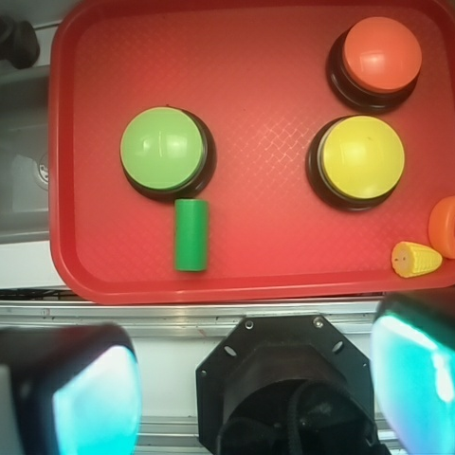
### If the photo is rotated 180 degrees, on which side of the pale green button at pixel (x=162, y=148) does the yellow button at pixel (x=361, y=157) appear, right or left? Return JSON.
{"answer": "left"}

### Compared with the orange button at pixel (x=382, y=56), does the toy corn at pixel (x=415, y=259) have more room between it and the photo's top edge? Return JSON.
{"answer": "yes"}

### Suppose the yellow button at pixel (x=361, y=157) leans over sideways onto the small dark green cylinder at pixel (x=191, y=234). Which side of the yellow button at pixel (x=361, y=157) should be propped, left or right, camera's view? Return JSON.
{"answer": "left"}

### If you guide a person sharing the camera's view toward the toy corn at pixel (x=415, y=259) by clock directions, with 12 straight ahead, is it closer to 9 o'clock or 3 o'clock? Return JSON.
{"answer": "3 o'clock"}

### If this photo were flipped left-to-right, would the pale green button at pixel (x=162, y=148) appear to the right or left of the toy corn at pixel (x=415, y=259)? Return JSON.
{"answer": "right"}

